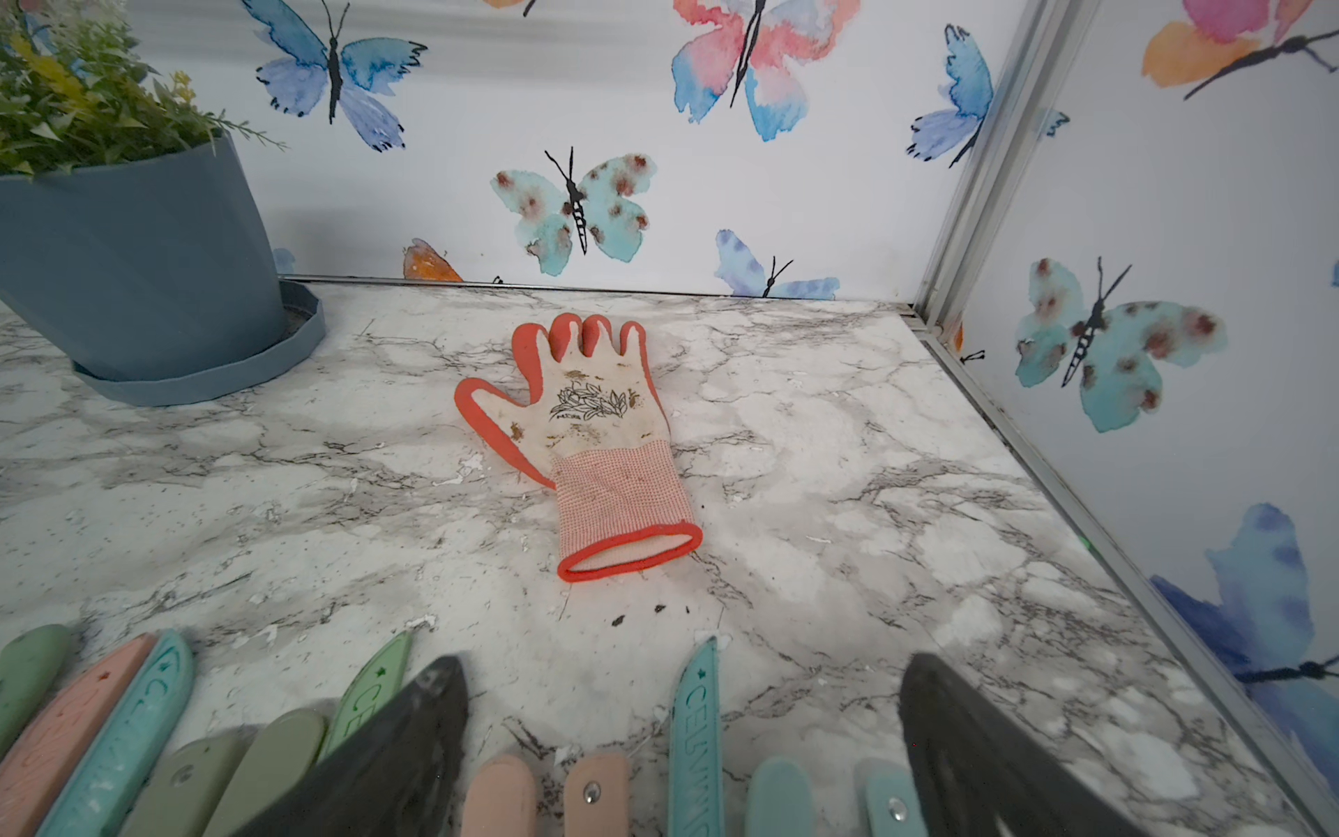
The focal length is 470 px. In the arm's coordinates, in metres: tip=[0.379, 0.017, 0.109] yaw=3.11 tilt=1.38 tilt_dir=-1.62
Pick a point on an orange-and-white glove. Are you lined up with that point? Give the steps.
Orange-and-white glove: pixel (593, 441)
Spot straight below the gripper: (655, 836)
Error right in the image ~ -0.042 m
Error up in the image ~ 0.160 m
Image right, in the arm's axes = (cos(yaw), sin(yaw)) = (cos(3.11), sin(3.11)) = (-1.000, 0.032)
Image up, in the arm's axes = (-sin(yaw), cos(yaw)) = (-0.032, -1.000)
Move = error right * image right + error up * image up = -0.042 * (-1.000, 0.032) + 0.160 * (-0.032, -1.000) = (0.037, -0.161) m
New position = tip + move = (0.379, 0.017) + (0.037, -0.161) = (0.416, -0.144) m
Distance to move = sqrt(0.037**2 + (-0.161)**2) = 0.165 m
Lined up (within 0.02 m)? 0.165 >= 0.02, so no
